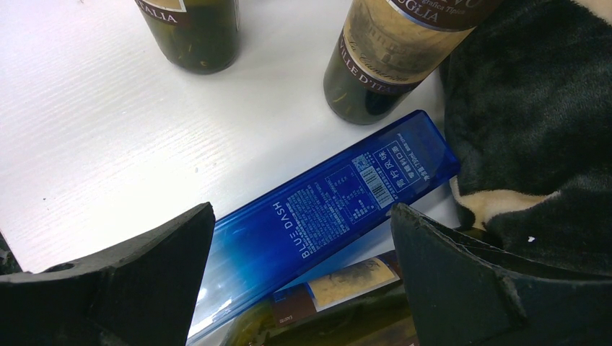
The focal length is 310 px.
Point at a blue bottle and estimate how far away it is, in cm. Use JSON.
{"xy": [277, 237], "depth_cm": 20.8}
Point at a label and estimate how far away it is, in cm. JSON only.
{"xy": [311, 297], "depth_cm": 20.2}
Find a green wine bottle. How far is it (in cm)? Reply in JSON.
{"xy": [194, 25], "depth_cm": 22.1}
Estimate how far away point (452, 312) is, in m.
0.088
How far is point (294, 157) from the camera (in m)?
0.282
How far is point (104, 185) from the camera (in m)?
0.256
